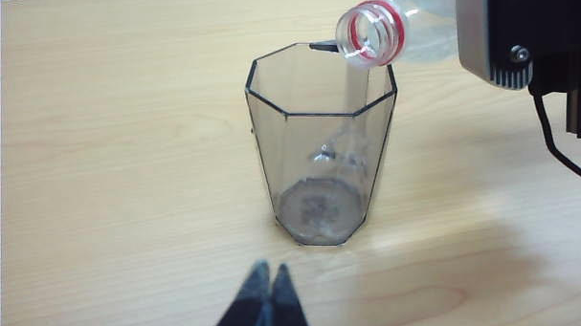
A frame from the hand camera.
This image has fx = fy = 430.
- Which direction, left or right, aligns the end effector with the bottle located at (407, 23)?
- Right, that's it.
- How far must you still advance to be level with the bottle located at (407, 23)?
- About 14.5 centimeters, forward only.
